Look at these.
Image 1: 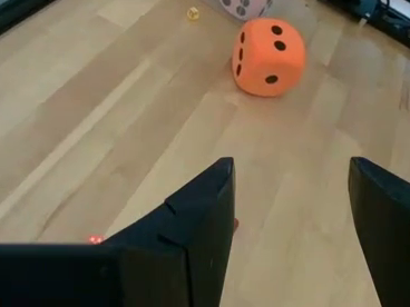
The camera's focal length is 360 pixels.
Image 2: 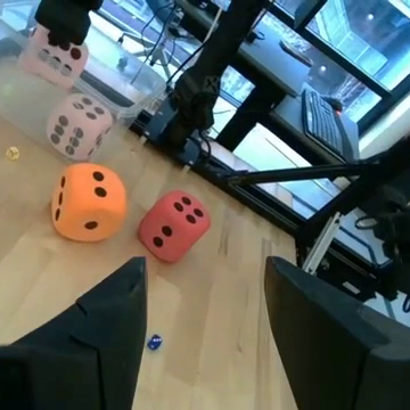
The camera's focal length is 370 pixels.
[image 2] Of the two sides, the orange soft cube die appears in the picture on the left.
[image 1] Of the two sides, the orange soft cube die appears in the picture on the right.
